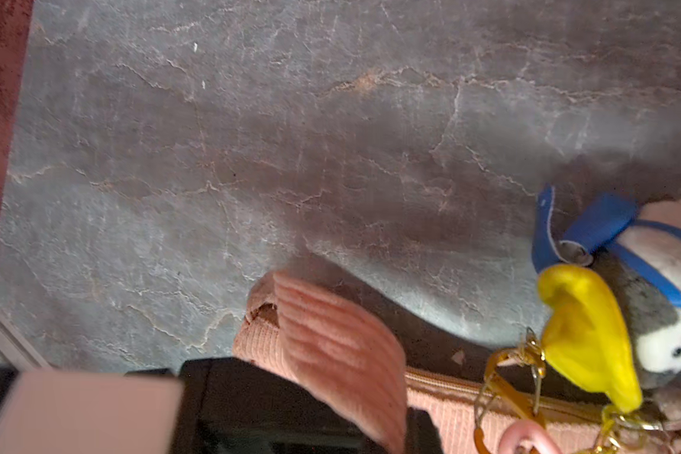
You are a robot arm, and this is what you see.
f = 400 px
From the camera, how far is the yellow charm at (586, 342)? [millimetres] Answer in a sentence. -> Relative to the camera, the yellow charm at (586, 342) sits at a depth of 150mm.
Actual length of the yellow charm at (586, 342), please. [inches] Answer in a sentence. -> The actual length of the yellow charm at (586, 342) is close to 1.9in.
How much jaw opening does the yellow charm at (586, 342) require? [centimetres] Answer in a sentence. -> The yellow charm at (586, 342) measures 3.0cm across.
